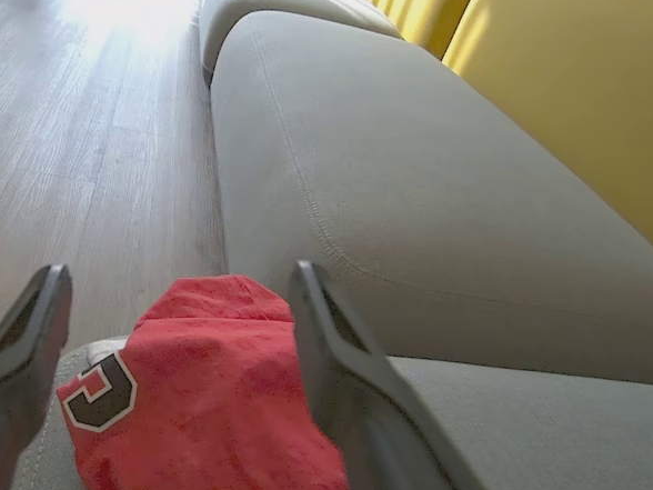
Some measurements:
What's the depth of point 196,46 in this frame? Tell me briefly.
Point 196,46 sits 2.13 m from the camera.

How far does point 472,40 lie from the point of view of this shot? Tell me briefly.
The z-distance from the camera to point 472,40 is 1.43 m.

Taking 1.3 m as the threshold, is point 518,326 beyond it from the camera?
no

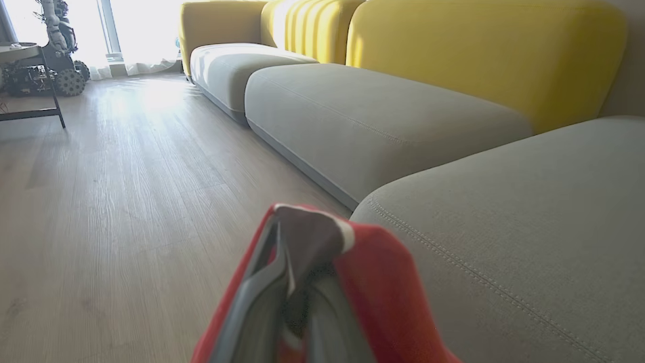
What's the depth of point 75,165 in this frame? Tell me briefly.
Point 75,165 sits 1.43 m from the camera.

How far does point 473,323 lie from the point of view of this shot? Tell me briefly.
The z-distance from the camera to point 473,323 is 0.43 m.

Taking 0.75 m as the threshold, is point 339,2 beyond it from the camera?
yes

